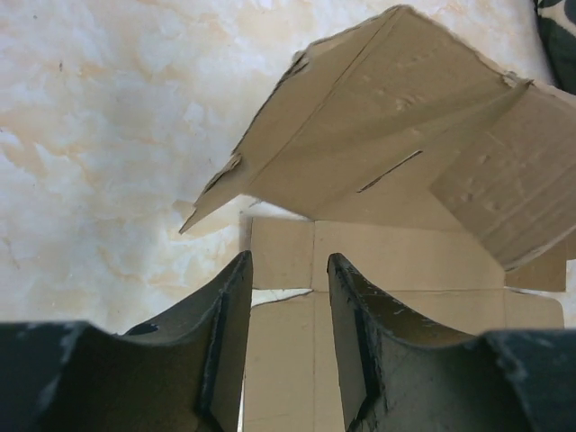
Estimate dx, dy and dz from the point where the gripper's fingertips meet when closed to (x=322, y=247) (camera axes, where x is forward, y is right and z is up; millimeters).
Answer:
(152, 25, -7)

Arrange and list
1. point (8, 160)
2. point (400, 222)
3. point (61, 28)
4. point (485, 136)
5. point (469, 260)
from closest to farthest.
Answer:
point (485, 136) < point (8, 160) < point (61, 28) < point (400, 222) < point (469, 260)

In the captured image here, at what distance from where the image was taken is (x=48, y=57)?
228 mm

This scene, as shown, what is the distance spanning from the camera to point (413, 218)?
313mm

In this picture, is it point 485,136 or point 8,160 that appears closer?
point 485,136

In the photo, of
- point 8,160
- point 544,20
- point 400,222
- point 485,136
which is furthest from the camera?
point 544,20

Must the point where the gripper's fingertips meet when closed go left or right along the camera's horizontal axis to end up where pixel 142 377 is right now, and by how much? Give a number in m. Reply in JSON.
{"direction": "left", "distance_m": 0.022}

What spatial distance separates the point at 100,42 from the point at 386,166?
0.702 ft

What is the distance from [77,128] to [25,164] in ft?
0.125

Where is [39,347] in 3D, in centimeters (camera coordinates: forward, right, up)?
(3.3, -2.4, -1.2)

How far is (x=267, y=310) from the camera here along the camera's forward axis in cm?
27.2

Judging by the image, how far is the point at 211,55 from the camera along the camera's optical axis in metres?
0.279

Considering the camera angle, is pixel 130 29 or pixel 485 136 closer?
pixel 485 136

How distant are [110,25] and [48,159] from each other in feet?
0.349

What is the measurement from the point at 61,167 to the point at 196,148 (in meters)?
0.088

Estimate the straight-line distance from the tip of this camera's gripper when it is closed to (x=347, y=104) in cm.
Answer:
7.4

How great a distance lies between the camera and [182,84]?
265 millimetres

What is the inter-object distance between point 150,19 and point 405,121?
21.1cm

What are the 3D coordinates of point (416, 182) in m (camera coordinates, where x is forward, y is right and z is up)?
(0.234, 0.083, 0.023)

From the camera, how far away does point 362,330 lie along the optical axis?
0.257 feet

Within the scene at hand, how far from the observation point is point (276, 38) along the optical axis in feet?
1.009

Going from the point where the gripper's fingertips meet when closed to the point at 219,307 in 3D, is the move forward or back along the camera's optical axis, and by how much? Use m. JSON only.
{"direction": "back", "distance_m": 0.060}

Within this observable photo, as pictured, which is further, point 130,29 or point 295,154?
point 130,29

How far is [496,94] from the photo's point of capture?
6.15 inches

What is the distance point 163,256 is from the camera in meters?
0.244

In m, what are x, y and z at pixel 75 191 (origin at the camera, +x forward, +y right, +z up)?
(0.225, -0.141, 0.016)
